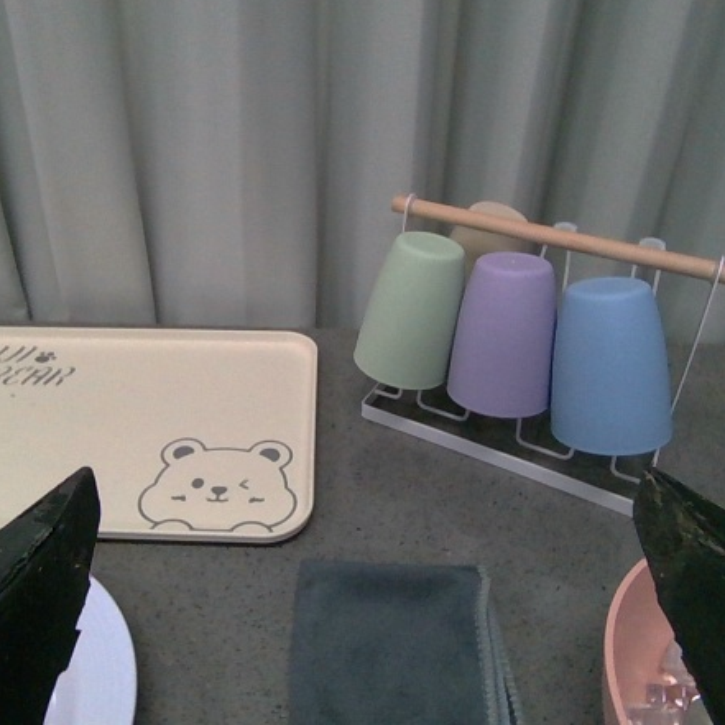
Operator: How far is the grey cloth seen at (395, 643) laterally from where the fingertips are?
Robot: 1.8 in to the right
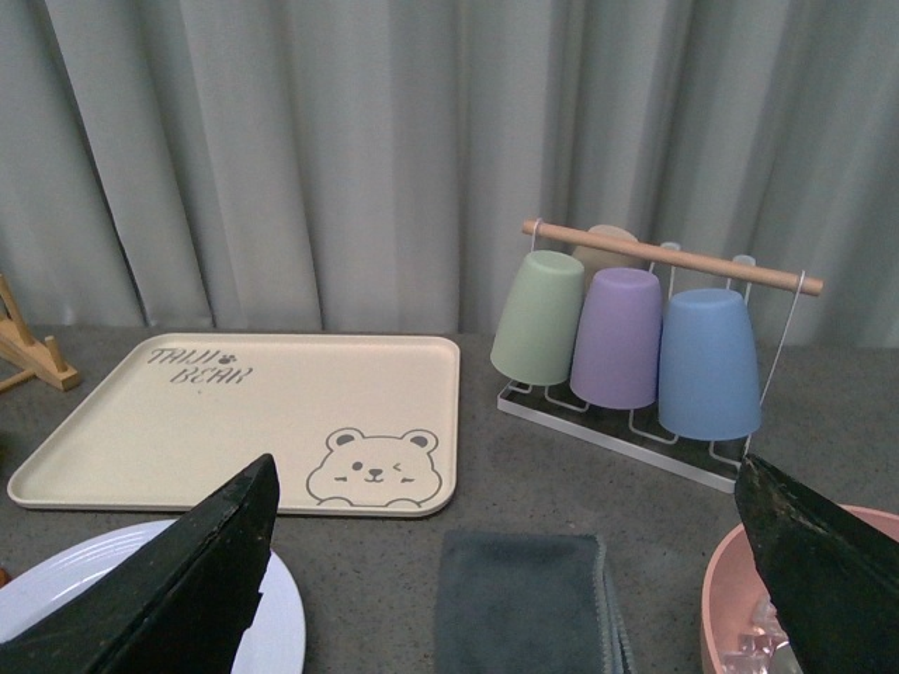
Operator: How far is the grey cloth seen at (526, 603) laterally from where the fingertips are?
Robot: 1.7 in to the right
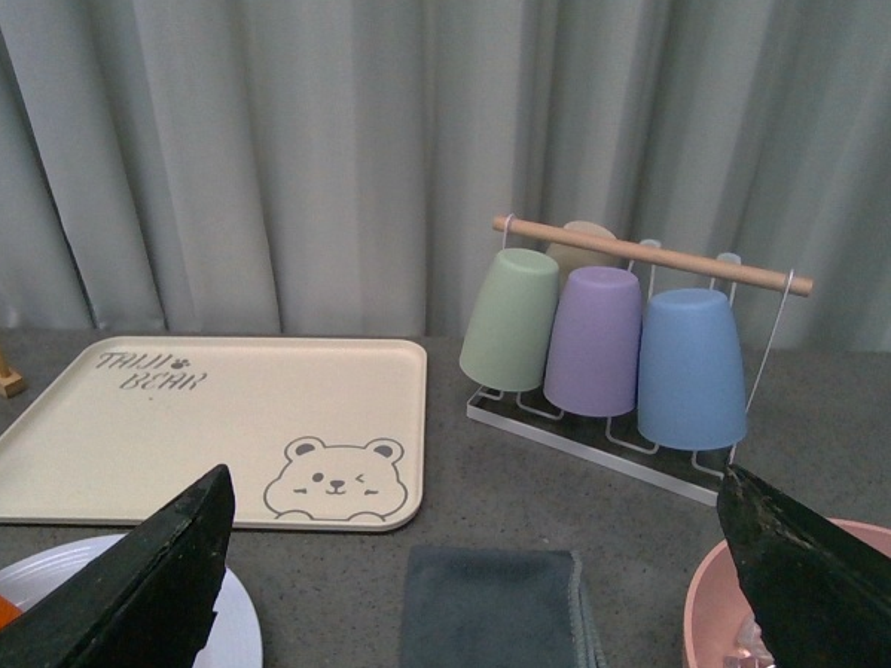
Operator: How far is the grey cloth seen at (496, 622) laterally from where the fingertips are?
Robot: 1.7 in to the right
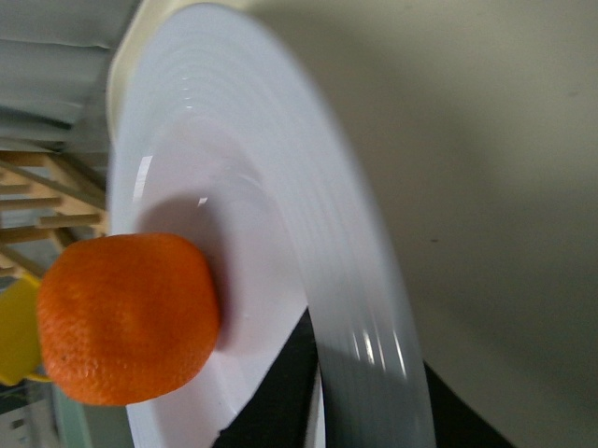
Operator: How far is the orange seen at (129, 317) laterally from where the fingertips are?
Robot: 2.6 in to the left
